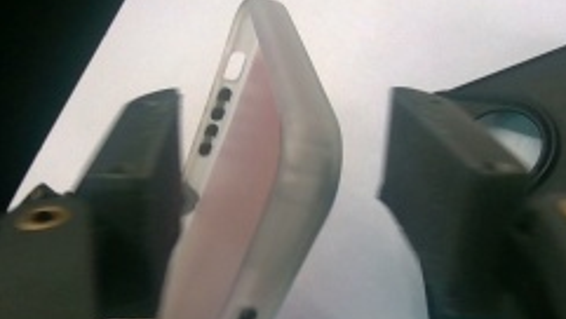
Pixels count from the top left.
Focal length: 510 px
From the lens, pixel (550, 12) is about 0.204m away.
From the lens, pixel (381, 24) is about 0.258m away.
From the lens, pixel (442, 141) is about 0.086m away.
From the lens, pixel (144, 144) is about 0.087m away.
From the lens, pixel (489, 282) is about 0.085m away.
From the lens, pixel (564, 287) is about 0.065m away.
